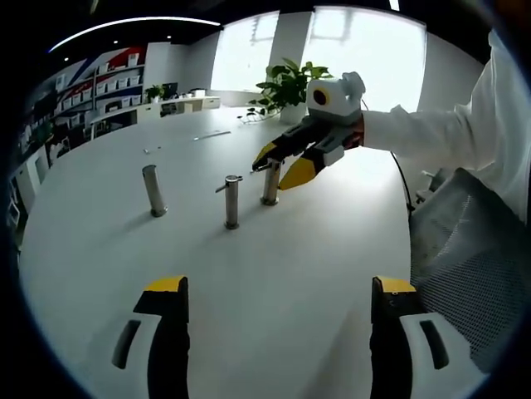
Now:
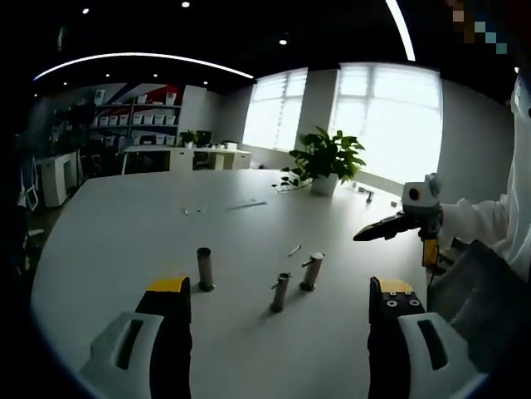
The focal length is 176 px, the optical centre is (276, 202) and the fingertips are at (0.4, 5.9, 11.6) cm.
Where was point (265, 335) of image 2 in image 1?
[220, 250]
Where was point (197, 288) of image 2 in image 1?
[149, 215]
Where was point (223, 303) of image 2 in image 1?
[175, 226]
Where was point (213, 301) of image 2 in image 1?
[165, 225]
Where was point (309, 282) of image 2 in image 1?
[269, 195]
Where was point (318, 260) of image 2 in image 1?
[274, 166]
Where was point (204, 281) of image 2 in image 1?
[155, 206]
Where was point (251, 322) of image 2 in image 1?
[205, 240]
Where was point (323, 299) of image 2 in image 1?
[286, 212]
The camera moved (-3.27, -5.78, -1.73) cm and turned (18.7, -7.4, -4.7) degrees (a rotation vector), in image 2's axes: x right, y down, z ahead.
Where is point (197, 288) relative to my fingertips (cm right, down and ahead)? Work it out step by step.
Match in image 1: (149, 215)
Lens distortion: too large to triangulate
Depth by eye ≈ 22.1 cm
Right of the camera ≈ -11.8 cm
Down from the camera ≈ 12.7 cm
Offset = (right, down, depth) - fingertips = (-11.8, 12.7, 22.1) - (0.4, 5.9, 11.6) = (-12.2, 6.8, 10.5) cm
Between the fingers? no
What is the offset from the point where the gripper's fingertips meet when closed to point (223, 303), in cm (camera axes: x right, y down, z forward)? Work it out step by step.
Match in image 1: (175, 226)
Lens distortion: too large to triangulate
Depth by eye ≈ 20.6 cm
Right of the camera ≈ -7.3 cm
Down from the camera ≈ 13.9 cm
Offset = (right, down, depth) - fingertips = (-7.3, 13.9, 20.6) - (0.4, 5.9, 11.6) = (-7.7, 8.0, 9.0) cm
Between the fingers? no
